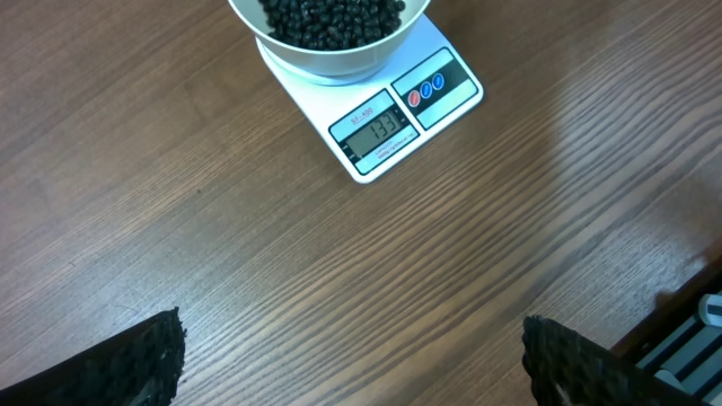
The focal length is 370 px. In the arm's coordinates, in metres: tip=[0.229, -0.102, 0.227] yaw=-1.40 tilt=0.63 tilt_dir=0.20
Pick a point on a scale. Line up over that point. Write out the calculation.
Scale: at (377, 112)
Going straight down, the gripper lands at: (365, 288)
Error right in the picture ≈ 0.009 m
Error up in the picture ≈ 0.159 m
Picture right, in the arm's axes = (cos(yaw), sin(yaw)) = (cos(-1.40), sin(-1.40)) = (0.170, -0.985)
Picture up, in the arm's axes = (-sin(yaw), cos(yaw)) = (0.985, 0.170)
Move = error right × picture right + error up × picture up = 0.009 × (0.170, -0.985) + 0.159 × (0.985, 0.170) = (0.158, 0.018) m
Target = tip + move = (0.229, -0.102) + (0.158, 0.018) = (0.387, -0.084) m
Distance to move = √(0.158² + 0.018²) = 0.159 m
Lined up before moving (within 0.02 m)? 0.159 ≥ 0.02, so no
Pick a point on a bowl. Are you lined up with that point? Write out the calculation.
Bowl: at (346, 62)
Going straight down, the gripper lands at: (365, 288)
Error right in the picture ≈ -0.015 m
Error up in the picture ≈ 0.169 m
Picture right, in the arm's axes = (cos(yaw), sin(yaw)) = (cos(-1.40), sin(-1.40)) = (0.170, -0.985)
Picture up, in the arm's axes = (-sin(yaw), cos(yaw)) = (0.985, 0.170)
Move = error right × picture right + error up × picture up = -0.015 × (0.170, -0.985) + 0.169 × (0.985, 0.170) = (0.164, 0.044) m
Target = tip + move = (0.229, -0.102) + (0.164, 0.044) = (0.393, -0.058) m
Distance to move = √(0.164² + 0.044²) = 0.170 m
Lined up (within 0.02 m)? 0.170 ≥ 0.02, so no
